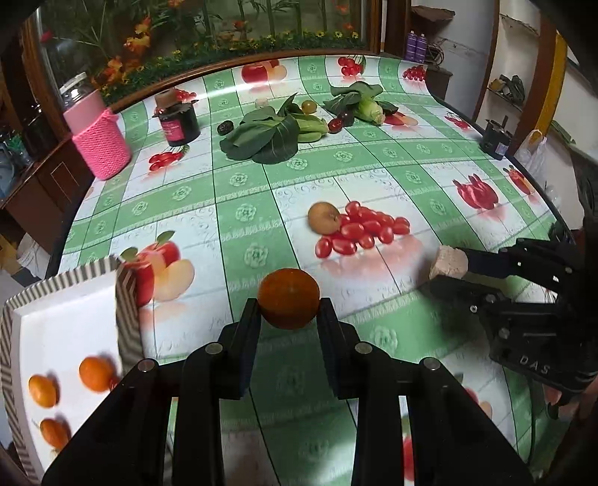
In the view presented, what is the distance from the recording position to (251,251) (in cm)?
19.0

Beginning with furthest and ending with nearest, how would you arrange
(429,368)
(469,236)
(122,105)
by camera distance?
1. (122,105)
2. (469,236)
3. (429,368)

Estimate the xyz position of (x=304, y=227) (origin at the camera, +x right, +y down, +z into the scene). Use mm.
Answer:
(14, -16, 202)

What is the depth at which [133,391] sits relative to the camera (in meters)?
0.050

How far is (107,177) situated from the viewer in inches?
10.98

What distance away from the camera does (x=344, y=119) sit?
0.298m

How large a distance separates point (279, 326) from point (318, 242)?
9.6 cm

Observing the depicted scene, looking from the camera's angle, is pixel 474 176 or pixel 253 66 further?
pixel 253 66

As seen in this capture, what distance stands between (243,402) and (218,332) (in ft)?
0.176

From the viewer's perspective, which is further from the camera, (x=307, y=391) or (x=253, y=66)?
(x=253, y=66)

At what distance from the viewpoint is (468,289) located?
0.351ft

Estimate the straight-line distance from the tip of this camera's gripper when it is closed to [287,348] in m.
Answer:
0.038

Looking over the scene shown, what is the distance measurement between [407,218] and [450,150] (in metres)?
0.207

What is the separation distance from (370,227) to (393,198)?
0.050 metres

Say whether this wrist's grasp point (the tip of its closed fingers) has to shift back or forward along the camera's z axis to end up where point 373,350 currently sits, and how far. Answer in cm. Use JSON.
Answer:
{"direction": "back", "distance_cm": 5.6}

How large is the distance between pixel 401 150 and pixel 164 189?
31.4 centimetres

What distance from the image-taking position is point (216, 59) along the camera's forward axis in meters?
0.810

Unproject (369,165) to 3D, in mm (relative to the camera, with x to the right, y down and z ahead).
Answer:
(96, -94, 248)

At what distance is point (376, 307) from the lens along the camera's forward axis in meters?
0.157

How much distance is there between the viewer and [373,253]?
18.2cm

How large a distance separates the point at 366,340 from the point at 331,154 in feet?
0.693

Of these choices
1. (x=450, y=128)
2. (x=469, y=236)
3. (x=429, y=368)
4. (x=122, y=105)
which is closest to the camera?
(x=429, y=368)

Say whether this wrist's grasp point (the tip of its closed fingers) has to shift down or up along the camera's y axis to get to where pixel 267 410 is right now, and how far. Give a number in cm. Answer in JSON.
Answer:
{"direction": "down", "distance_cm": 7.2}

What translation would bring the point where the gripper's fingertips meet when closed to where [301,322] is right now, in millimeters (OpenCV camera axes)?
(7, 3, -21)

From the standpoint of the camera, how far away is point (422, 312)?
0.493ft

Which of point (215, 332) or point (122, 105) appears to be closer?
point (215, 332)

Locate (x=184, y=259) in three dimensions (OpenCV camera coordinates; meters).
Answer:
(-0.091, 0.012, 0.189)
